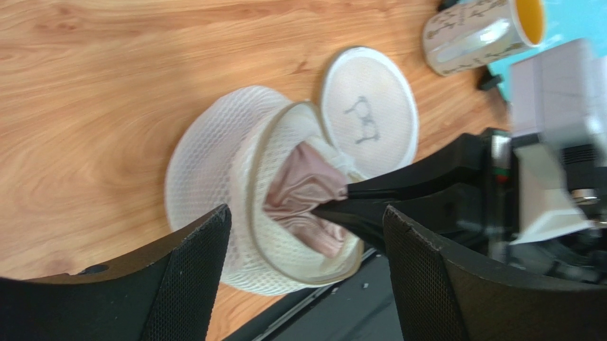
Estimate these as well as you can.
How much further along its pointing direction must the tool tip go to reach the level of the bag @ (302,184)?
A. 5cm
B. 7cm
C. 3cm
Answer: A
